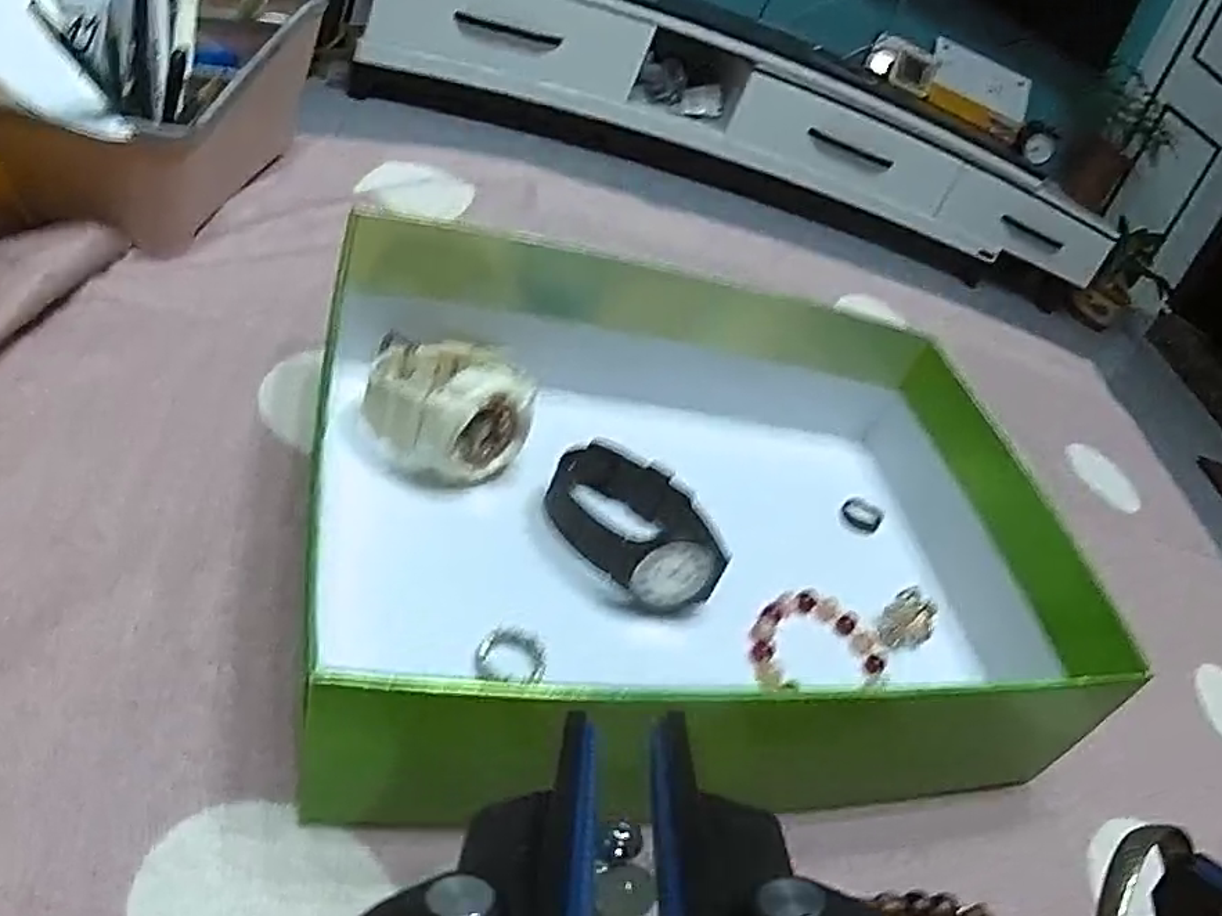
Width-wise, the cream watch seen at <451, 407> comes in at 6 centimetres.
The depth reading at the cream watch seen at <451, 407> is 28 centimetres.
